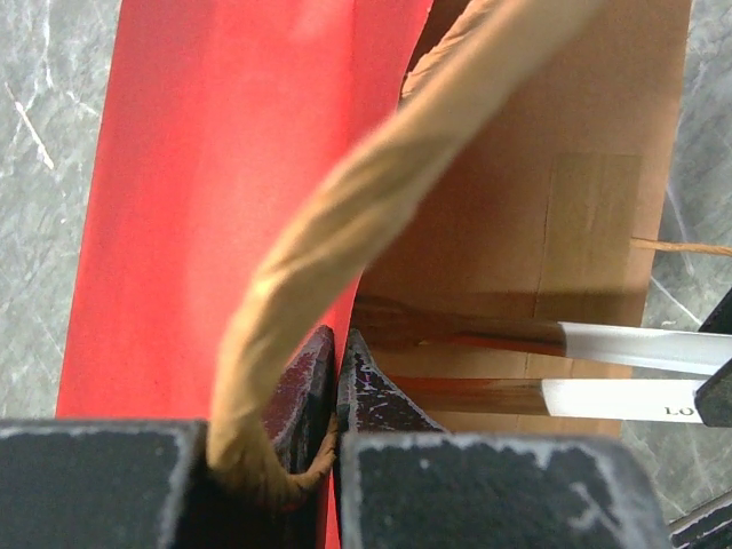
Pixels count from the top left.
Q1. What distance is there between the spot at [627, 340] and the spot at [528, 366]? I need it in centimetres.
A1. 5.1 centimetres

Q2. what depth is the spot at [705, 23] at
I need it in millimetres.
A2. 281 millimetres

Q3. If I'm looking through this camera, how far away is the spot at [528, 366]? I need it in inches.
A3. 9.6 inches

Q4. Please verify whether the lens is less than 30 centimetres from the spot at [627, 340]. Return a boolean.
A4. True

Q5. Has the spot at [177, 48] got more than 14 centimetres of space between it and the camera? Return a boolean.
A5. True

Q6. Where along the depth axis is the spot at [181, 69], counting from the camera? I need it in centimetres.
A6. 25.8 centimetres

